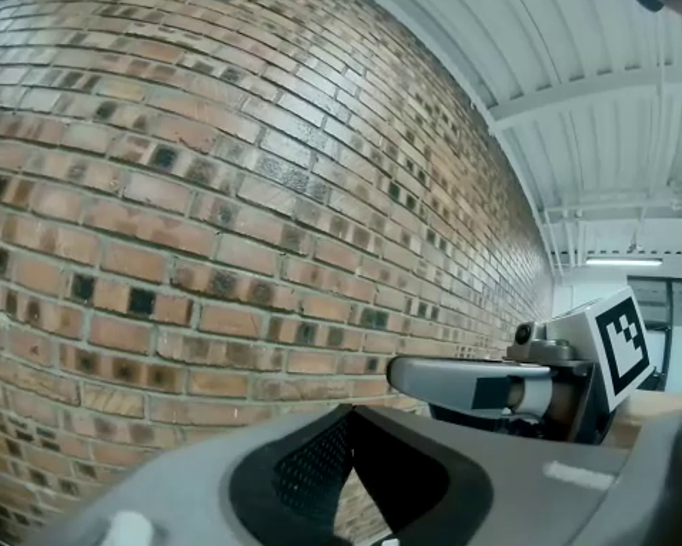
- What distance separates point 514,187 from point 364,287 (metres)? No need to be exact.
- Around 1.71 metres.
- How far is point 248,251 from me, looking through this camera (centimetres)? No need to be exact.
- Around 37 centimetres.
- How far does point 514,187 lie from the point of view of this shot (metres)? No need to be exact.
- Around 1.37 metres.
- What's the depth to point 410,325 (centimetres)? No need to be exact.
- Around 60 centimetres.
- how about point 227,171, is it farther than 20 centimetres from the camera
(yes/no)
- Yes.
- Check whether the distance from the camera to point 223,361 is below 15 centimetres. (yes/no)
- No.
